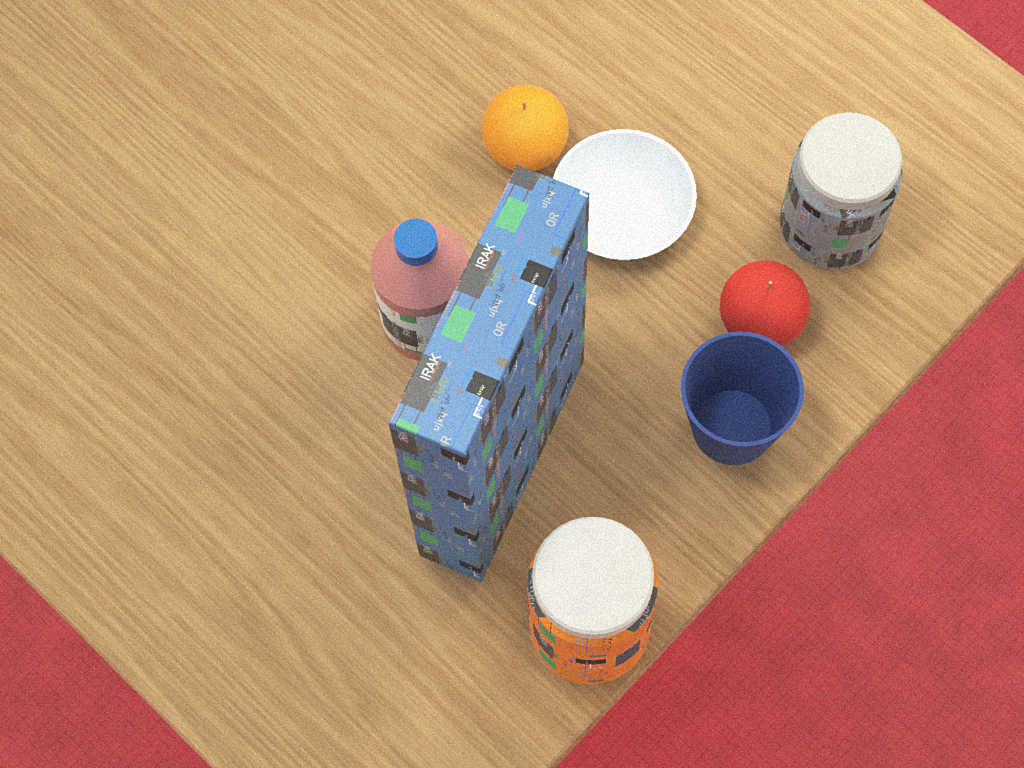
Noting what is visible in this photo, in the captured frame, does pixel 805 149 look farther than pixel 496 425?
Yes

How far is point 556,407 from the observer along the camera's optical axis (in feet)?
4.60

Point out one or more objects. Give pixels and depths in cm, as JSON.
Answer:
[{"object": "bowl", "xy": [631, 192], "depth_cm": 149.2}]

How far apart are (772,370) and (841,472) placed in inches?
38.19

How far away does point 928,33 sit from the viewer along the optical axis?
1.54m

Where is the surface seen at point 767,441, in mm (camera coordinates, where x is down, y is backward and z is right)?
(40, -1337, 177)

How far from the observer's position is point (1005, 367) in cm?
237.1

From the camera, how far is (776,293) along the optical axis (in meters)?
1.40

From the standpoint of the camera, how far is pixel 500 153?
146.6cm

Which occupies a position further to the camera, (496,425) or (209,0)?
(209,0)

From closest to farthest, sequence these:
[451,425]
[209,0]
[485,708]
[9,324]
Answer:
[451,425] → [485,708] → [9,324] → [209,0]

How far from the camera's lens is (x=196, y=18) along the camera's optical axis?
5.123 ft

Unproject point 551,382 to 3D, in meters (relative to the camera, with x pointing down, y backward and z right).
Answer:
(-0.001, -1.334, 0.027)

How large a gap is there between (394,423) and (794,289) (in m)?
0.39

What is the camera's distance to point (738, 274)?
1414 mm

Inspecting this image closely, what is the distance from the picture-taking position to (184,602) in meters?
1.39

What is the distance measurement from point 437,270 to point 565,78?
26.6 centimetres

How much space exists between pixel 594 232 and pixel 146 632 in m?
0.45
